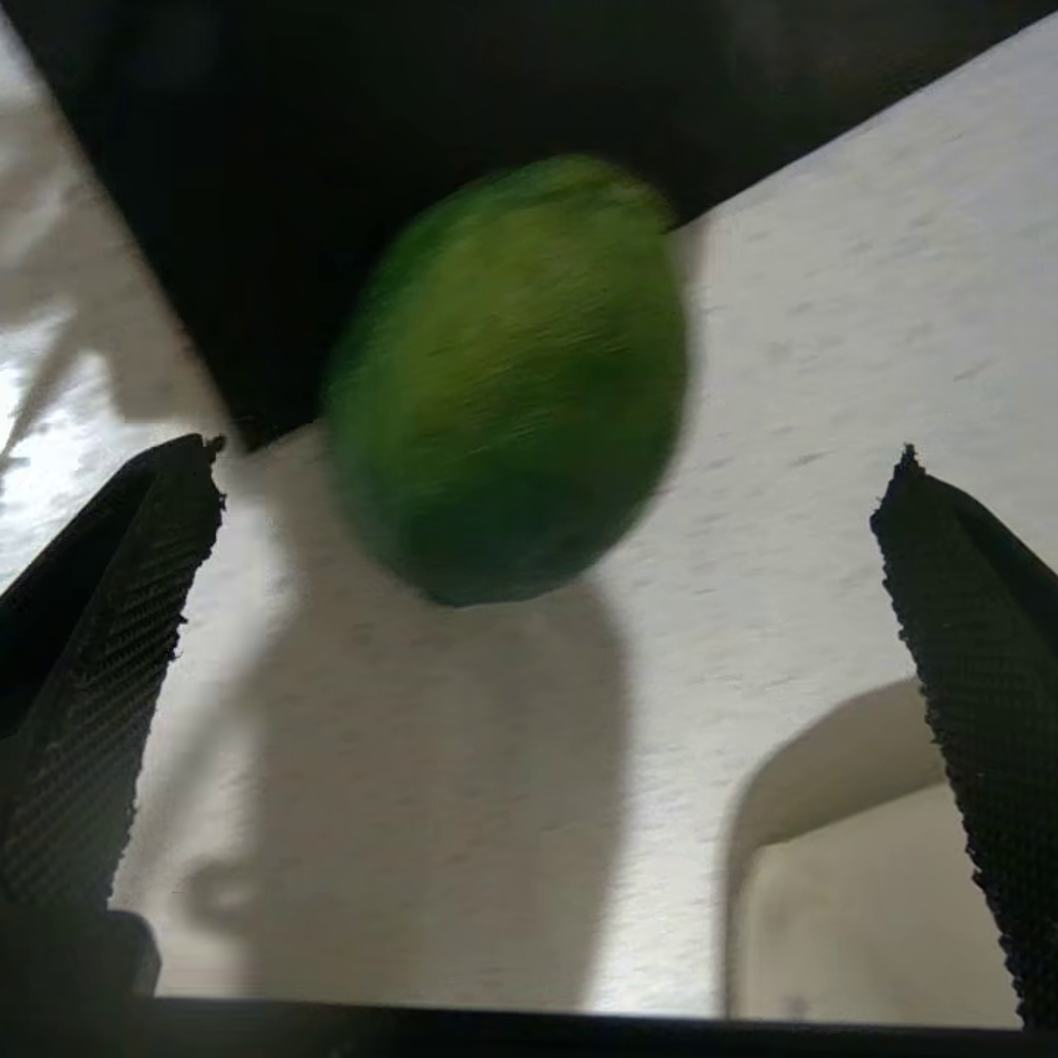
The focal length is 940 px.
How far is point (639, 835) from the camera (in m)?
0.269
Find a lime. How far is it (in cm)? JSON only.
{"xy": [513, 384], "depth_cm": 14.4}
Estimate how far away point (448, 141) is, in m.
0.170
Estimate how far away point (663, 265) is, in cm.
14.9
